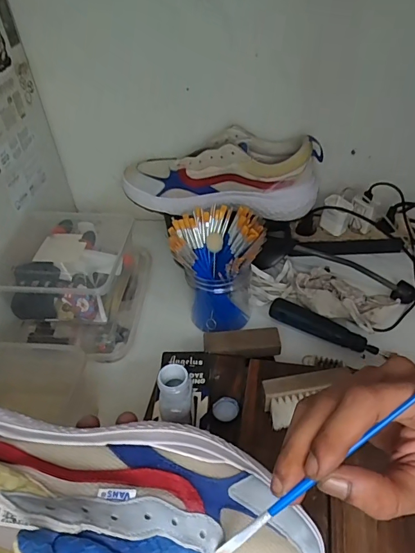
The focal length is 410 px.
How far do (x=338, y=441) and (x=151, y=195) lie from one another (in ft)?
1.665

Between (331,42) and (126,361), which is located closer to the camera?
(126,361)

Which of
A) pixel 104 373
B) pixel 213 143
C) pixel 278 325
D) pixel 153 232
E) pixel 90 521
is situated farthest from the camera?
pixel 153 232

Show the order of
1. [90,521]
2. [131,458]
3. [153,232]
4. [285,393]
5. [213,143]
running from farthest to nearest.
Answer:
[153,232]
[213,143]
[285,393]
[131,458]
[90,521]

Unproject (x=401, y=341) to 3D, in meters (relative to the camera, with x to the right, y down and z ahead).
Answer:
(0.258, 0.086, 0.531)

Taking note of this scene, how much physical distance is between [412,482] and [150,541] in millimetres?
140

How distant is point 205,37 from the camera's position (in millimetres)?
632

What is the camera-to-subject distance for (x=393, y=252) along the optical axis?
675 mm

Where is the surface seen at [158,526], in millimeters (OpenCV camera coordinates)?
(-26, 134, 211)

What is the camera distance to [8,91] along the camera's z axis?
0.586 m

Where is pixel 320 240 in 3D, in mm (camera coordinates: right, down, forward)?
(182, -57, 660)

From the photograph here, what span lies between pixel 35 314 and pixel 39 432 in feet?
1.065

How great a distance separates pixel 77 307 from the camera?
1.791 feet

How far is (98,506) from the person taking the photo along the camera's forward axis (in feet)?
0.686

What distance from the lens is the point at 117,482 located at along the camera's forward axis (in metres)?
0.227

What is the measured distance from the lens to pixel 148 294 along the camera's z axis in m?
0.614

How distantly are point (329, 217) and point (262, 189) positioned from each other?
12.1 centimetres

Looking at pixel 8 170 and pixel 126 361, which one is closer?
pixel 126 361

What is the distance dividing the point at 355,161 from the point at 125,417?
0.592 m

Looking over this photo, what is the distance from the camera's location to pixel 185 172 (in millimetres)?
612

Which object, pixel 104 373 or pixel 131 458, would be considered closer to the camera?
pixel 131 458

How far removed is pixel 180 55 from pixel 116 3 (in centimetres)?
11.2

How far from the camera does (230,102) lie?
72.1cm
